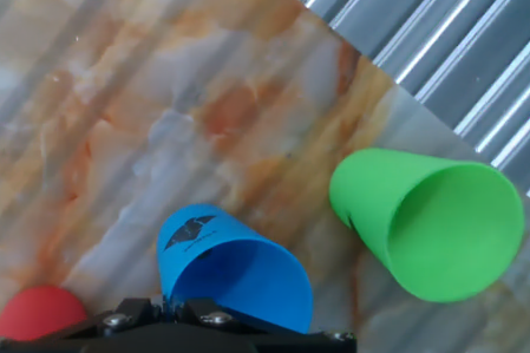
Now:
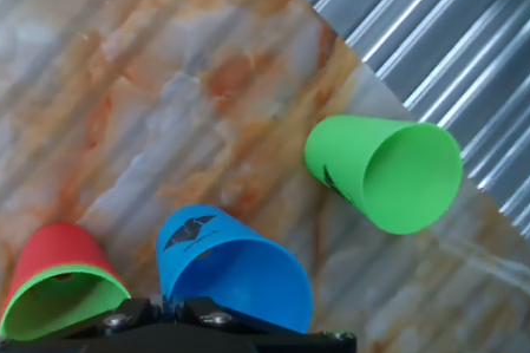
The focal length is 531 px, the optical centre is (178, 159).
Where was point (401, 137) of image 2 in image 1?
[442, 179]
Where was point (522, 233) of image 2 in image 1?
out of view
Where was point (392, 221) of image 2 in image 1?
[434, 285]
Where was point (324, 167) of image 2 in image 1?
[347, 212]
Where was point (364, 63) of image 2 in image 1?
[398, 84]
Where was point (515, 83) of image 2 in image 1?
out of view
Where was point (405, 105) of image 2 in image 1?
[456, 132]
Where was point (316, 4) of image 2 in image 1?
[332, 20]
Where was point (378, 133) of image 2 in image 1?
[405, 179]
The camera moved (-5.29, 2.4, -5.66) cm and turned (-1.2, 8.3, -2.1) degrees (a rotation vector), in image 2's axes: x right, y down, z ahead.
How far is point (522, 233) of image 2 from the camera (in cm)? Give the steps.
Same point in image 1: out of view, so can't triangulate
Depth by eye ≈ 50.9 cm
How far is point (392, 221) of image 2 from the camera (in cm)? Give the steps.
Same point in image 1: (434, 285)
Lens distortion: small
With the camera's turn undone = (434, 285) rotated by (1.2, -8.3, 2.1) degrees = (340, 274)
Disparity in y = 274 - 221 = 53 px
Pixels from centre = 274 - 159 = 115 px
Depth = (focal length * move down - pixels from centre * move ahead) / disparity = (531 * 2.4 - 115 * (-5.66)) / 53 = (1274.4 - (-650.9)) / 53 = 1925.3 / 53 = 36.3 cm
